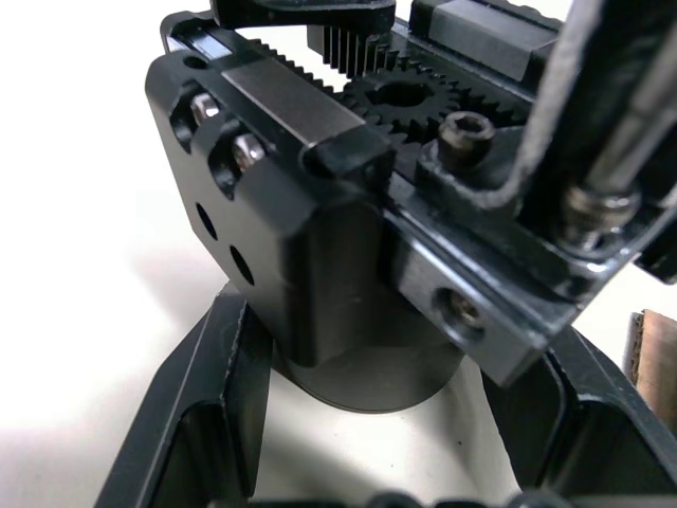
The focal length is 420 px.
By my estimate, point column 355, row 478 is 8.3 cm from the camera.
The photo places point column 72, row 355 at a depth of 9.5 cm.
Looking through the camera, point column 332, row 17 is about 6.8 cm away.
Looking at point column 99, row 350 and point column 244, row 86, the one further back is point column 99, row 350.
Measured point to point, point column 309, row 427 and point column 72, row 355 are 5.8 cm apart.
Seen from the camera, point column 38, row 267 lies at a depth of 10.9 cm.
